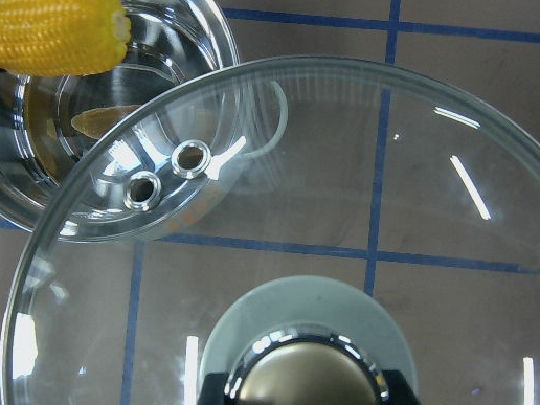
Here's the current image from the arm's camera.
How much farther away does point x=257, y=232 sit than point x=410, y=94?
I'd say 26.3 centimeters.
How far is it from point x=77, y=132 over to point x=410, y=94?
Straight line: 36.3 centimeters.
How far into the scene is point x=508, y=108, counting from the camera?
Estimated at 50.2 centimeters.
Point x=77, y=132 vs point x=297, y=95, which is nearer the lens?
Point x=297, y=95, it seems.
